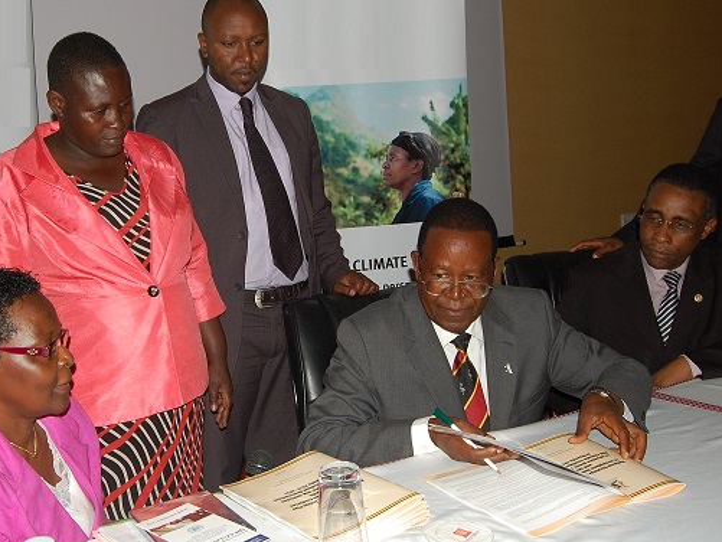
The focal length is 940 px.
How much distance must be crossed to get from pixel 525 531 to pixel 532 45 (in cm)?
425

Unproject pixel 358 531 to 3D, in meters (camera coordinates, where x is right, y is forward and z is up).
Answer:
(-0.01, 1.61, -0.45)

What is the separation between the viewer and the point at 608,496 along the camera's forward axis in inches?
73.1

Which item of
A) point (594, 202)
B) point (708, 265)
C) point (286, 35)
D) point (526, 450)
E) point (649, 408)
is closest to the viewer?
point (526, 450)

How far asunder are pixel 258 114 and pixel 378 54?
42.3 inches

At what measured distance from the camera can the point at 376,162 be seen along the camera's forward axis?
4.32 meters

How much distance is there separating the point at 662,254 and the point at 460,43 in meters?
1.77

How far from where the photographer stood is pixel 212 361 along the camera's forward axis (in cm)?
283

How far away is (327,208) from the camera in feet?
11.4

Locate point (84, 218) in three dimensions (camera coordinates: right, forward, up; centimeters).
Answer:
(-71, 239, 13)

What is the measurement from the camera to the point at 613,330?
9.78 feet

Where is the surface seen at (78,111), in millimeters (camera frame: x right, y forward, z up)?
(-721, 2386, 406)

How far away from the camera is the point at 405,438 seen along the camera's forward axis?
6.96 ft

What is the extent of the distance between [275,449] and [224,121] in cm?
115

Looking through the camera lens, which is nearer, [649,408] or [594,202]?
[649,408]

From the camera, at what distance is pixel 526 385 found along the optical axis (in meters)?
2.46

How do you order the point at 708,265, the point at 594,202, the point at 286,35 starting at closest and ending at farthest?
the point at 708,265, the point at 286,35, the point at 594,202

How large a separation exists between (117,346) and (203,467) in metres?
0.88

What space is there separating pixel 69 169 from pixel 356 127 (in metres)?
1.98

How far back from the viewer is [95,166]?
2.47 m

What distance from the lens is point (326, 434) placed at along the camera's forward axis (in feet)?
7.16

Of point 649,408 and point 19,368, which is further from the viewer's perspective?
point 649,408

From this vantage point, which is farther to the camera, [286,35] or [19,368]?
[286,35]
